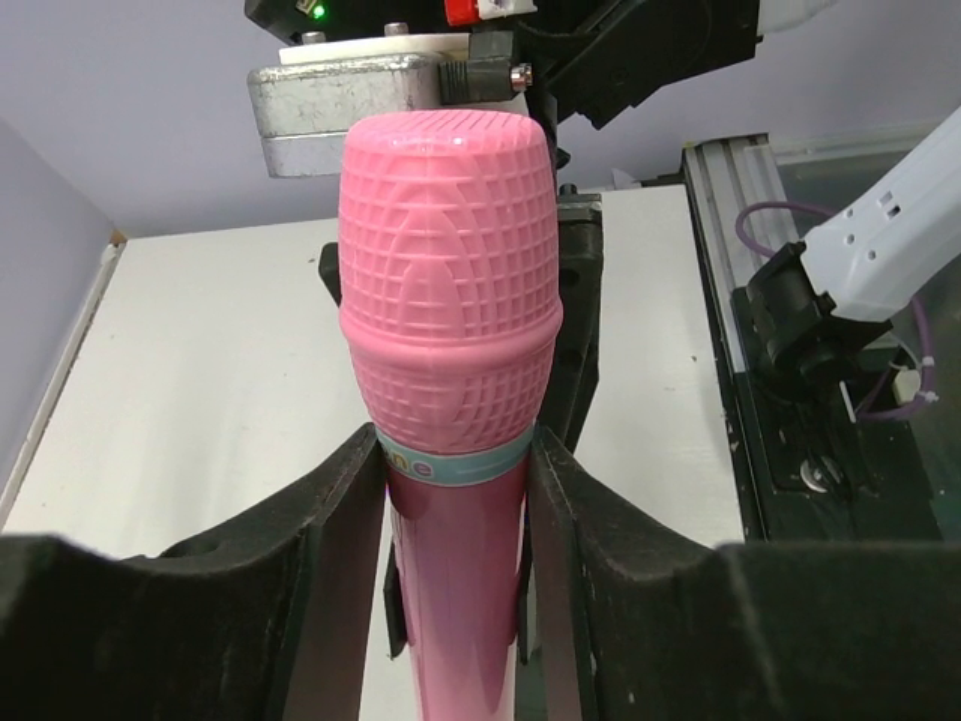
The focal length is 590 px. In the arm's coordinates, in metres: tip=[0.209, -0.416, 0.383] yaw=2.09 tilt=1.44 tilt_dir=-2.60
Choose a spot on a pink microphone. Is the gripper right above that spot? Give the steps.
Pink microphone: pixel (448, 286)
Spot straight below the gripper: (459, 441)
Error right in the picture ≈ 0.010 m
Error up in the picture ≈ 0.002 m
Picture right, in the arm's axes = (cos(yaw), sin(yaw)) = (cos(2.09), sin(2.09)) = (-0.496, 0.868)
Picture up, in the arm's axes = (-sin(yaw), cos(yaw)) = (-0.868, -0.496)
Move = error right * picture right + error up * picture up = 0.010 * (-0.496, 0.868) + 0.002 * (-0.868, -0.496) = (-0.007, 0.008) m
Goal = tip + move = (0.209, -0.416) + (-0.007, 0.008) = (0.202, -0.408) m
Distance to move = sqrt((-0.007)^2 + 0.008^2) = 0.011 m
Lined up (within 0.02 m)? 0.011 < 0.02, so yes
